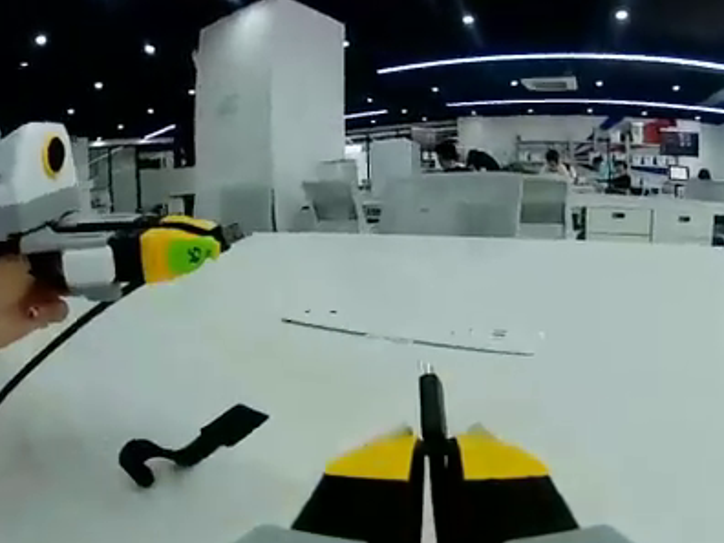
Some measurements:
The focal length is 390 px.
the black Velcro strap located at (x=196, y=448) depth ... 22 centimetres
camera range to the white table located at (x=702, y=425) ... 16 centimetres
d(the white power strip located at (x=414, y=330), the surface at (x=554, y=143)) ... 522 centimetres
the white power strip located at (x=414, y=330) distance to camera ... 40 centimetres
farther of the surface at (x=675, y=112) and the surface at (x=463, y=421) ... the surface at (x=675, y=112)
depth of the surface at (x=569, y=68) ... 413 centimetres
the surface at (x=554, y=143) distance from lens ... 458 centimetres
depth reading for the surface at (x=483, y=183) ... 97 centimetres
